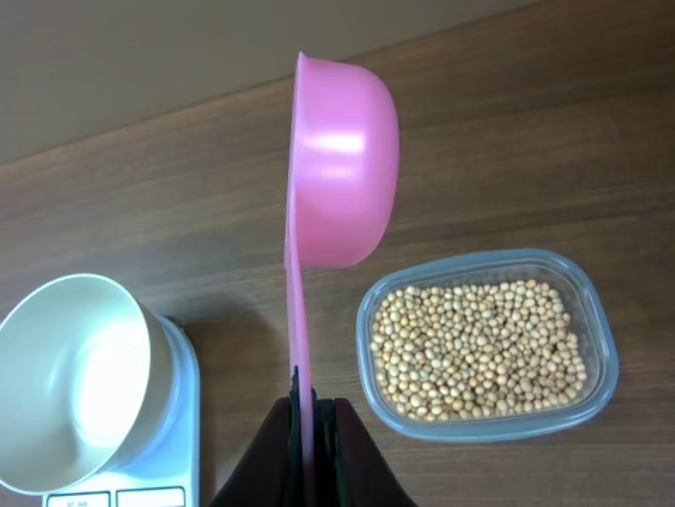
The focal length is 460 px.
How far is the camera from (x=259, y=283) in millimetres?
446

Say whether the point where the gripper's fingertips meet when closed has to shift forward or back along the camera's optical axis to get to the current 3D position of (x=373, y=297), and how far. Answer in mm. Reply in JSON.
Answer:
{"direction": "forward", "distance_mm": 242}

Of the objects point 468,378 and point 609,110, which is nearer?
point 468,378

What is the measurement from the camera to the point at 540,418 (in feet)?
0.936

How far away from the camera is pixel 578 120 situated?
42.7cm

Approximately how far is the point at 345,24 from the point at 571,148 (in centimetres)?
25.9

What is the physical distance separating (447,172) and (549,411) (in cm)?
23.4

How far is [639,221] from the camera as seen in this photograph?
15.03 inches

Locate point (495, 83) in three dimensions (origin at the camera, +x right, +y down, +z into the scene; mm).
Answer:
(158, -170, 463)

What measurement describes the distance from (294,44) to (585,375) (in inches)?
16.52

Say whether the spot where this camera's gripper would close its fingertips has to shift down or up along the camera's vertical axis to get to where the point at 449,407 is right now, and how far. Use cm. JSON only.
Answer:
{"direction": "down", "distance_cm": 6.9}

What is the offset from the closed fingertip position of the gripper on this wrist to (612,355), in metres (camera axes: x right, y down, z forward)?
(0.173, 0.028, 0.190)

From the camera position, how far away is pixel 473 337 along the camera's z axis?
0.335m

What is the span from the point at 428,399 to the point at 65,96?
524 millimetres

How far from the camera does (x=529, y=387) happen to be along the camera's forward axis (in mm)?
318

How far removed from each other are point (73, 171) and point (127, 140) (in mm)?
83

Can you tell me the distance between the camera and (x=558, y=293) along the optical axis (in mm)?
332

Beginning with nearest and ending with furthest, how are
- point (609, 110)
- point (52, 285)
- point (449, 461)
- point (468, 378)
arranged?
point (468, 378) → point (449, 461) → point (52, 285) → point (609, 110)

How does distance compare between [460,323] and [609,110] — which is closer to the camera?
[460,323]

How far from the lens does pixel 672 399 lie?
332 millimetres

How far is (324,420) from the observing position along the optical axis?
0.280 feet

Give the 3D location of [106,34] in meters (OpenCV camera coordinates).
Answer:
(-0.239, -0.226, 0.456)

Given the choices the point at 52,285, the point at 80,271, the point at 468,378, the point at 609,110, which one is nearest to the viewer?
the point at 468,378

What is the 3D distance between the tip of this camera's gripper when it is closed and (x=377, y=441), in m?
0.300

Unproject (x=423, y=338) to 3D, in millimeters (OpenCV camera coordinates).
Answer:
(61, 61, 329)

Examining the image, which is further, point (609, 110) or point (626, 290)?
point (609, 110)

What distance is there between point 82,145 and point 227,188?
24.3 centimetres
